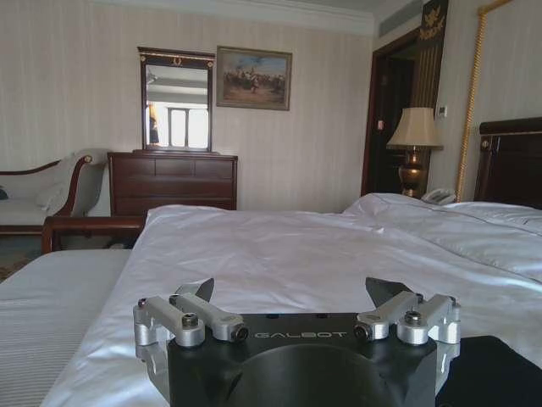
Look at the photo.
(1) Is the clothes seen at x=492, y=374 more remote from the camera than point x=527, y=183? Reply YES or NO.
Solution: NO.
